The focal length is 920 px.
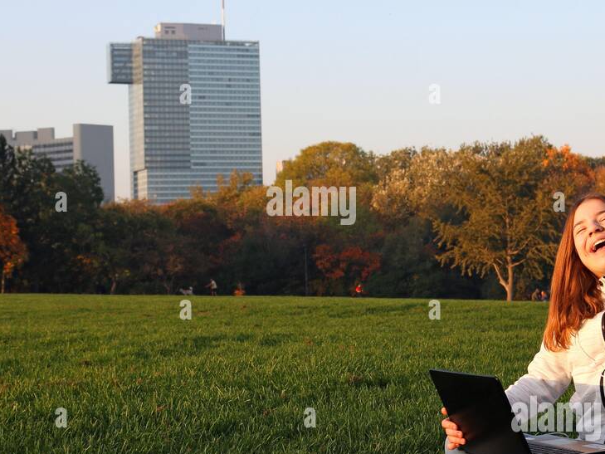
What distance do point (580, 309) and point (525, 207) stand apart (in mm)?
39612

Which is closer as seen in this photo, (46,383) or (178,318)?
(46,383)

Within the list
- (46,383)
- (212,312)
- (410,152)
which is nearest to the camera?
(46,383)

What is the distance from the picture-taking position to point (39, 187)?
155 ft

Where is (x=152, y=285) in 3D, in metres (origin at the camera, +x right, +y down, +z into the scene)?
(-7.72, 3.03, 47.50)

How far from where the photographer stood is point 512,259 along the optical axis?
43732mm

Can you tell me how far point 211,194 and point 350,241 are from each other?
55.7 feet

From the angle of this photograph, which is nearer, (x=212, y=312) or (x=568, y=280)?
(x=568, y=280)

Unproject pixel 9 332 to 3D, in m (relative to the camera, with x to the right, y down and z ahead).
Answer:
(-3.78, 1.36, 11.95)

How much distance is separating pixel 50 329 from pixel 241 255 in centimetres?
3703

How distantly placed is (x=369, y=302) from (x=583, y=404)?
14180mm

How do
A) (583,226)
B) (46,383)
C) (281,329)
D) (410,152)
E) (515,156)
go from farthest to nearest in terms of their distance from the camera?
(410,152)
(515,156)
(281,329)
(46,383)
(583,226)

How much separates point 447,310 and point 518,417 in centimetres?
1203

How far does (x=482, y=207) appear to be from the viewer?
4428cm

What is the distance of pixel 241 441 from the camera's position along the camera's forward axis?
5.52m

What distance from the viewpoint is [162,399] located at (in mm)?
6842

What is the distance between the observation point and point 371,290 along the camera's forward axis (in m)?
47.8

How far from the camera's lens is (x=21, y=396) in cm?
705

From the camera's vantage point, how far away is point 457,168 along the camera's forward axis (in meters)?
50.3

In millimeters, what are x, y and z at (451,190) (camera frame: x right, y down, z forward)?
(7594, -1862, 47153)

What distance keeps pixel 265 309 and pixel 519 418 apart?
1195 centimetres

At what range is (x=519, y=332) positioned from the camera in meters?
12.2

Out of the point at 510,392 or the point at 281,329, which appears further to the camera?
the point at 281,329
